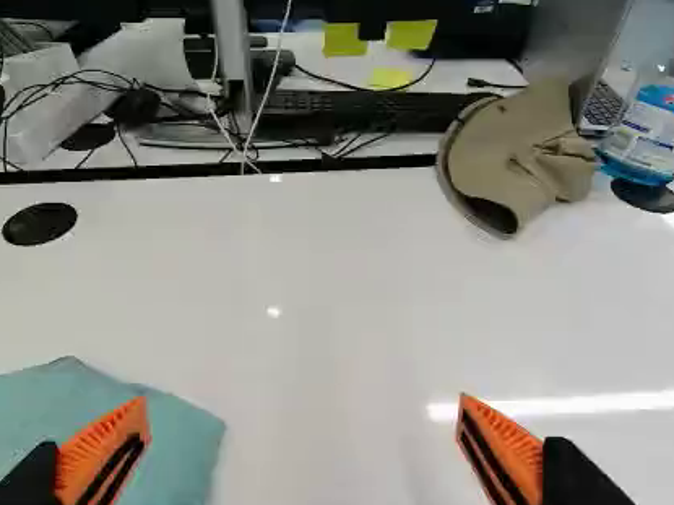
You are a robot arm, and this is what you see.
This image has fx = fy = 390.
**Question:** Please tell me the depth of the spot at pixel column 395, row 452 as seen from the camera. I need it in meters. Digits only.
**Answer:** 0.294

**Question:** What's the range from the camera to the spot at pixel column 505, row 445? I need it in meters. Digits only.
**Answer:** 0.135

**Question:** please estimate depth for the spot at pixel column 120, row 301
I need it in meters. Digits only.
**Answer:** 0.387

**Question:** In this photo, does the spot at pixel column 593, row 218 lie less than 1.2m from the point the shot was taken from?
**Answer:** Yes.

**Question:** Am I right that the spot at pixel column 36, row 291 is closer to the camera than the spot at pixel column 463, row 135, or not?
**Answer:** Yes.

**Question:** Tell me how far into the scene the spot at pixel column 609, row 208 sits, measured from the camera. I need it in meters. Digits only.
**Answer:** 0.580

